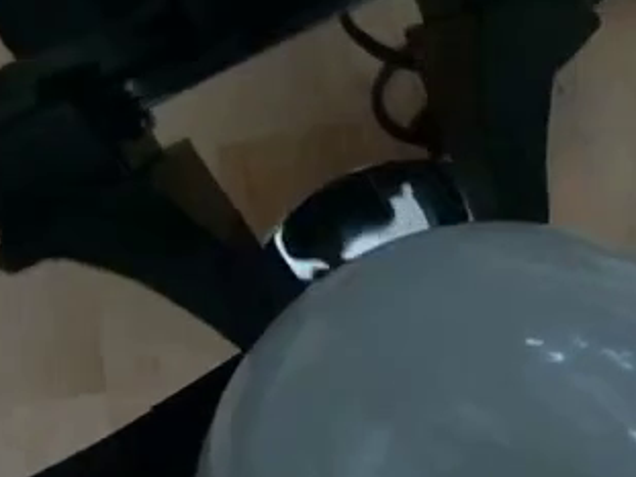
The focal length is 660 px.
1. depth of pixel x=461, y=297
Estimated at 6.2 centimeters.
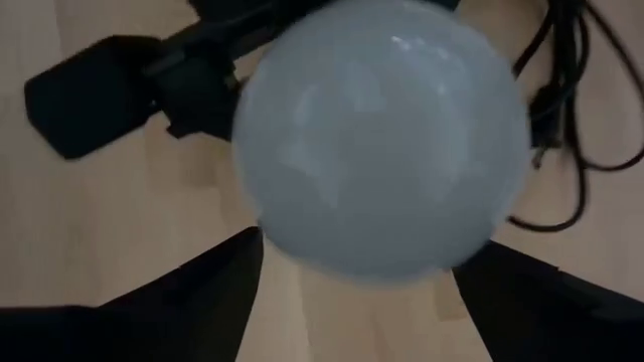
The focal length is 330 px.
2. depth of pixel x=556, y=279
Estimated at 6.9 centimeters.
